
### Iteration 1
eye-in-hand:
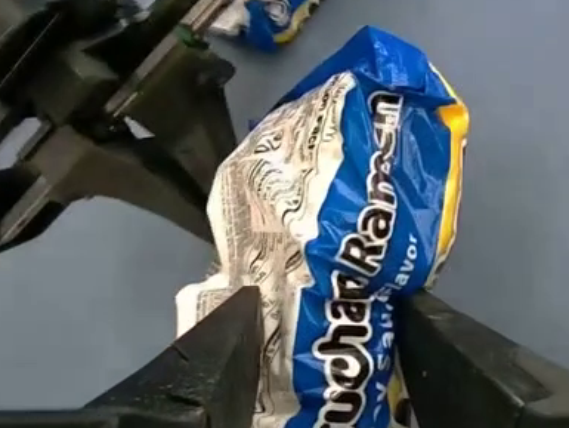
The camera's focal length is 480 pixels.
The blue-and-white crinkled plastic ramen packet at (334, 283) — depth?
3.5 inches.

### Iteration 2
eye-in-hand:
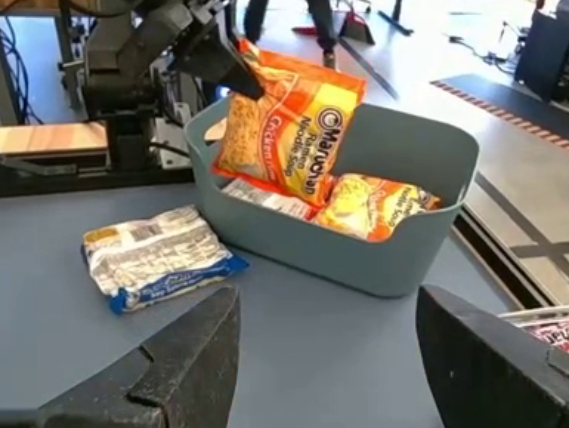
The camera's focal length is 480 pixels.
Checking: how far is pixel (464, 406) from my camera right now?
3.2 inches.
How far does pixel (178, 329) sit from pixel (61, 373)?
13.7 inches.
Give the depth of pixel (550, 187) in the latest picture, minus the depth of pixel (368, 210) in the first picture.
85.7 inches.
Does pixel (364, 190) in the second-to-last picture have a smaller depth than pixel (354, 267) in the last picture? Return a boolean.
True
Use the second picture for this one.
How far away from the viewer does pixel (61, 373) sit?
14.7 inches.
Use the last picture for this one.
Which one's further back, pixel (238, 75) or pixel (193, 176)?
Pixel (193, 176).
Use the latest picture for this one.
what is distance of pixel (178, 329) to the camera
3.2 inches.
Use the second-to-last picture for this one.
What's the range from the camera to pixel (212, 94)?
6.5 inches.
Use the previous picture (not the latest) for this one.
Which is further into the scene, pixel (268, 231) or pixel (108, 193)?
Pixel (108, 193).
